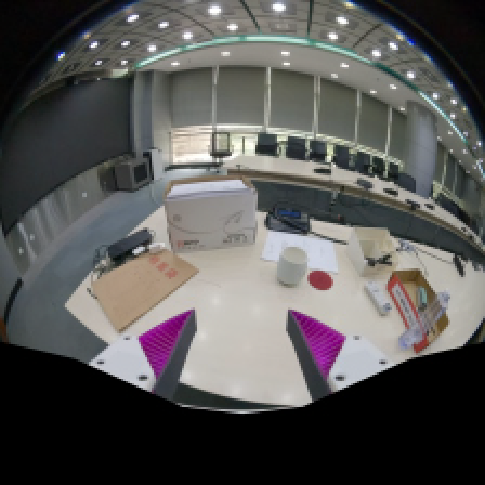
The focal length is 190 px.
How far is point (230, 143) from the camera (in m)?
4.50
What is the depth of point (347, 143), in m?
4.41
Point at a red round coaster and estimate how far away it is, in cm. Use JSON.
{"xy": [319, 280], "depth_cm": 59.6}
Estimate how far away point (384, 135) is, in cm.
395.8
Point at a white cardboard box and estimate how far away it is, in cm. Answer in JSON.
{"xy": [215, 215], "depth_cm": 62.7}
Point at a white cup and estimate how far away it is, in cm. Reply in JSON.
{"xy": [295, 271], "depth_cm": 53.2}
